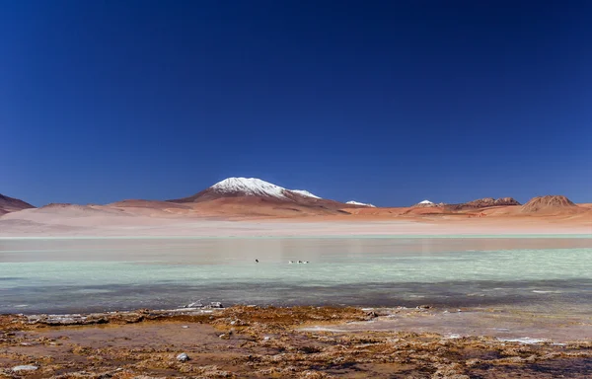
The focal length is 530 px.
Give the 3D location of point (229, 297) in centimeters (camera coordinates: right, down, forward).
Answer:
(-116, 189, 931)

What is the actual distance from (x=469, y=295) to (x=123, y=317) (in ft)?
19.0

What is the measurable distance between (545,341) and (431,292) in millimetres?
3979

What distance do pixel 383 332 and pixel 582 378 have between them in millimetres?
2325

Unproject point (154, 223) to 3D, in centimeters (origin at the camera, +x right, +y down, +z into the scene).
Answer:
(-1739, 418, 6544)

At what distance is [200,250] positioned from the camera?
23.0 m

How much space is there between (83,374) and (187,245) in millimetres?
23520

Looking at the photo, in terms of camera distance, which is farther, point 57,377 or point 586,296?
point 586,296

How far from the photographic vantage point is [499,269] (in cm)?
1374

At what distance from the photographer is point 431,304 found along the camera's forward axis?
27.8 feet

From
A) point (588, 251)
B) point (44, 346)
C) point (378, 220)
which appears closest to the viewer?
point (44, 346)

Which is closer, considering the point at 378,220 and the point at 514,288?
the point at 514,288

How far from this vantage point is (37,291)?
33.0 ft

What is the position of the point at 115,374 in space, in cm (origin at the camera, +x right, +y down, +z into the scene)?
(-157, 161, 464)

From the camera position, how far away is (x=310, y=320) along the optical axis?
716 cm

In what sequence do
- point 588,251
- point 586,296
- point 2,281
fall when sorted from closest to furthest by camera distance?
1. point 586,296
2. point 2,281
3. point 588,251

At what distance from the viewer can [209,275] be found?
41.4 feet

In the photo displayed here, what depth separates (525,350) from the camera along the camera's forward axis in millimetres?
5371

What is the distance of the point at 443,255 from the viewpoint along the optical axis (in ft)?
63.5

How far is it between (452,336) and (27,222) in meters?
56.2

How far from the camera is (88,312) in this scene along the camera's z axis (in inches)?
307

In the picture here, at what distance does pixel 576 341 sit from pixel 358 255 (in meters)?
13.8

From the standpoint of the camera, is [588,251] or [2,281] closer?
[2,281]
